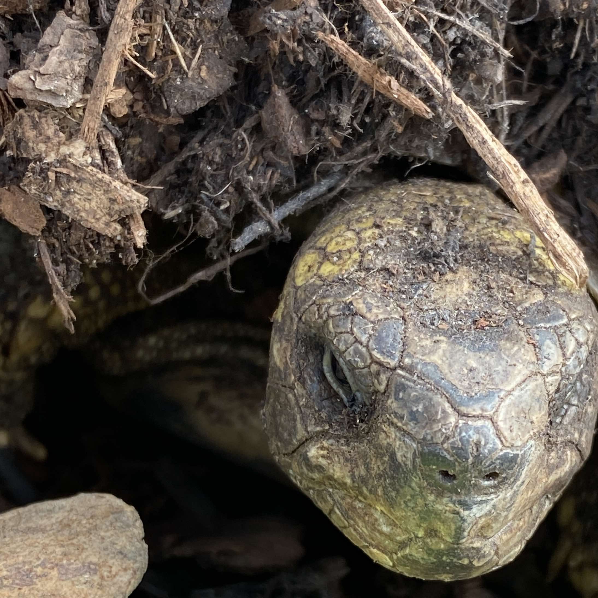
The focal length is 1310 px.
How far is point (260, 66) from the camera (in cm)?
12.1
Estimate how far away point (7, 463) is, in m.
0.159
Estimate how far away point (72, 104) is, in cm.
11.0
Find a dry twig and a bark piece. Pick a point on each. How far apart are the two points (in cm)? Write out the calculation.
Dry twig: pixel (424, 68), depth ≈ 11.5 cm
Bark piece: pixel (84, 194), depth ≈ 11.2 cm
Difference in the image plane ≈ 3.1 cm
Depth difference = 11.5 - 11.2 = 0.3 cm
Total distance = sqrt(difference in the image plane^2 + depth difference^2) = sqrt(3.1^2 + 0.3^2) = 3.1 cm
